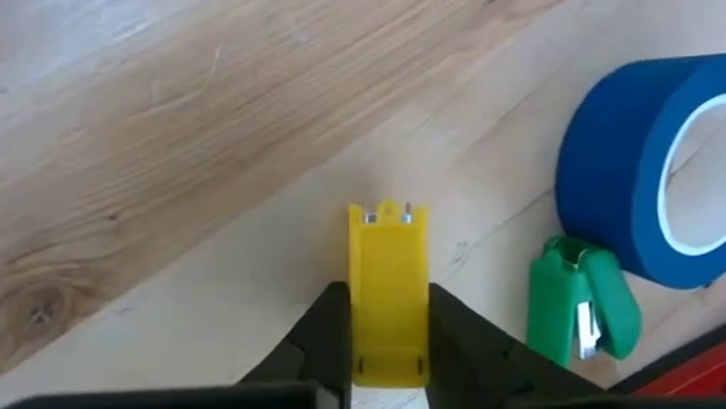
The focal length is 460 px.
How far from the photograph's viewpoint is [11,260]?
86 millimetres

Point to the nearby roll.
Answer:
(680,163)

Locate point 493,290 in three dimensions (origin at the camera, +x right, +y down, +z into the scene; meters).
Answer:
(0.038, 0.025, 0.133)

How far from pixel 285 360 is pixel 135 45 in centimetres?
6.5

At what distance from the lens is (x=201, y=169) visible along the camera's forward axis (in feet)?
0.32

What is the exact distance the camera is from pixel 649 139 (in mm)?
109

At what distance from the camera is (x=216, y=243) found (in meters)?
0.10

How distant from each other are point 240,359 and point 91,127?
6.1 cm

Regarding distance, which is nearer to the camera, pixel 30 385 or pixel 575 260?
pixel 30 385

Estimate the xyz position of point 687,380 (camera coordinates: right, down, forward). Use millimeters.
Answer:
(114, 62, 159)

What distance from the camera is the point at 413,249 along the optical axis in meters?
0.10

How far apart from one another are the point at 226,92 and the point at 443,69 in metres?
0.05

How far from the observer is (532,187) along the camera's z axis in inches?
5.10

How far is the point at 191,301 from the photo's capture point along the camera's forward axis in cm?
10.1

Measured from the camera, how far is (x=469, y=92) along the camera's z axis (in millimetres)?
115

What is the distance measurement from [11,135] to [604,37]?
0.14 meters

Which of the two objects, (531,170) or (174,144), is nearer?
(174,144)
